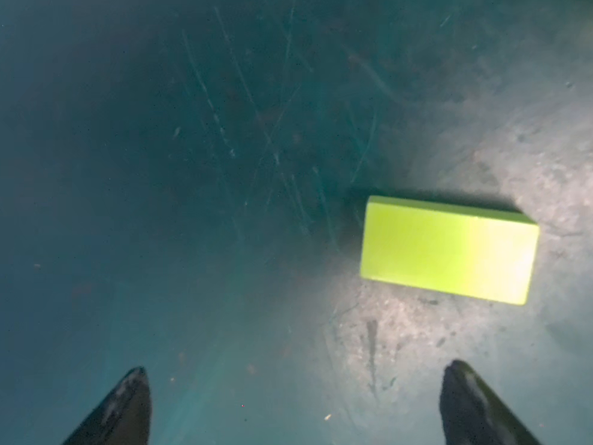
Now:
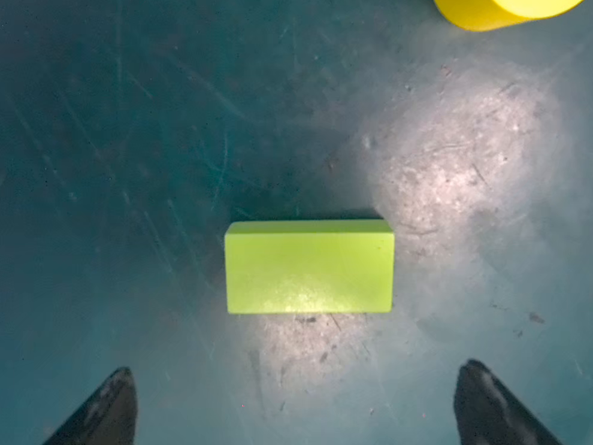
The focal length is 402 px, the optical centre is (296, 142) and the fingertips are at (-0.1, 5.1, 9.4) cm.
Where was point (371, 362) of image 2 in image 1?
[490, 357]
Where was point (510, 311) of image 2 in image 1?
out of view
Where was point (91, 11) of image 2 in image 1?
out of view
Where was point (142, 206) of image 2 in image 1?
[290, 170]
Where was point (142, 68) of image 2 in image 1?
[308, 46]
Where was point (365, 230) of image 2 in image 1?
[505, 219]
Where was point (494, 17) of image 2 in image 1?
out of view
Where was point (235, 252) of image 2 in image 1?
[373, 220]
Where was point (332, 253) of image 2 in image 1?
[467, 237]
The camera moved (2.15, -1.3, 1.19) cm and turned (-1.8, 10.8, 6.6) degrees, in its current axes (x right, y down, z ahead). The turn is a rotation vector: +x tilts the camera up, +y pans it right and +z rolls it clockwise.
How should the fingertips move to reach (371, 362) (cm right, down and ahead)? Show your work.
Match in image 1: (490, 357)
Lens distortion: small
Without the rotation = (490, 357) rotated by (1.8, -10.8, -6.6) degrees = (422, 309)
Disparity in y = 309 − 362 = -53 px
Pixels from centre = 309 − 142 = 167 px
Depth = (focal length × move down − pixels from centre × move ahead) / disparity = (402 × (-1.3) − 167 × 1.19) / (-53) = (-522.6 − 198.73) / (-53) = -721.33 / (-53) = 13.6 cm
Right of the camera ≈ 2.5 cm
Down from the camera ≈ 6.9 cm
Offset = (right, down, depth) − fingertips = (2.5, 6.9, 13.6) − (-0.1, 5.1, 9.4) = (2.6, 1.8, 4.2) cm
Between the fingers? no
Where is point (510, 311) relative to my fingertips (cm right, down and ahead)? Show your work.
Match in image 1: out of view, so can't triangulate
Depth by eye ≈ 13.4 cm
Right of the camera ≈ 7.2 cm
Down from the camera ≈ 5.2 cm
Offset = (right, down, depth) − fingertips = (7.2, 5.2, 13.4) − (-0.1, 5.1, 9.4) = (7.3, 0.1, 4.0) cm
Between the fingers? no
